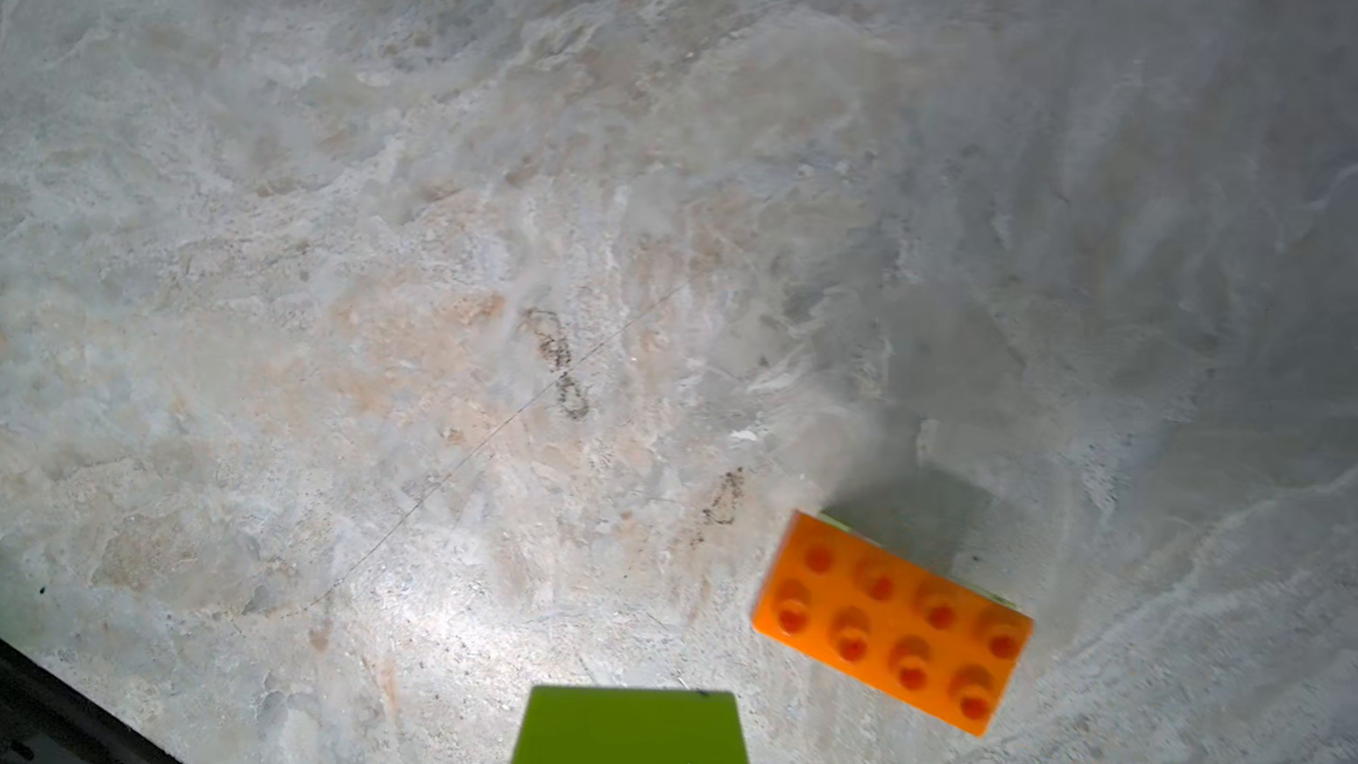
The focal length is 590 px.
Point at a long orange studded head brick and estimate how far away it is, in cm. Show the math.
Location: (893, 619)
Opposite edges: (771, 566), (1009, 679)
Apparent size = sqrt((1009 - 771)**2 + (679 - 566)**2) = 263 px
Real size ~ 6.4 cm
Distance = focal length * real size / apparent size = 590 * 6.4 / 263 = 14.4 cm
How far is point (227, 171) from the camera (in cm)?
29.6
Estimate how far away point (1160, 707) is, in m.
0.264
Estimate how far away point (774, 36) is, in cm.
26.5
